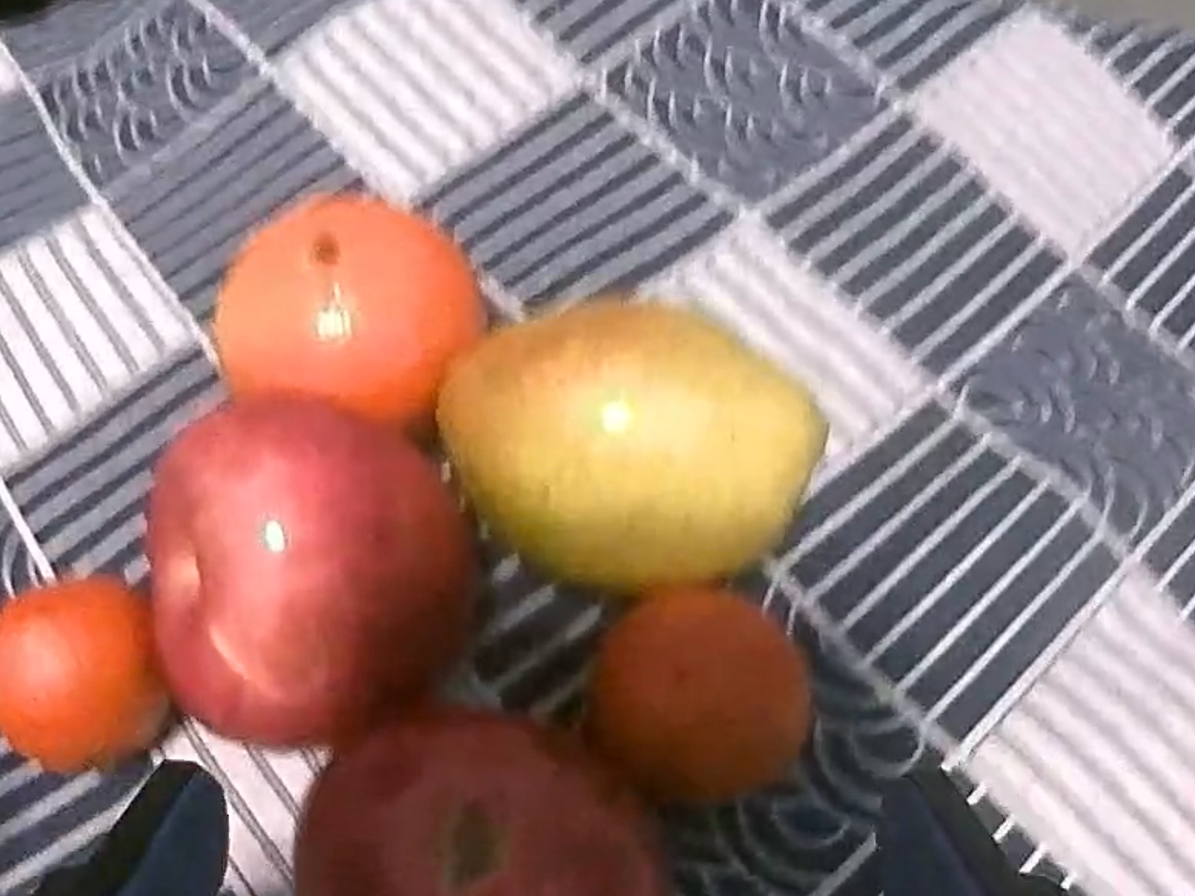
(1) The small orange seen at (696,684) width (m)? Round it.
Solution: about 0.04 m
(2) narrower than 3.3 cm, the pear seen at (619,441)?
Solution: no
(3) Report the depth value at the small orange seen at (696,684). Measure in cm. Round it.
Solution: about 18 cm
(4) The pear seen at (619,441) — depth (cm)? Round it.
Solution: about 18 cm
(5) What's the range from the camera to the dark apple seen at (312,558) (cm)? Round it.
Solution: about 16 cm
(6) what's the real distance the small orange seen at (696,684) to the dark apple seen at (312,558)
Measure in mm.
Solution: about 74 mm
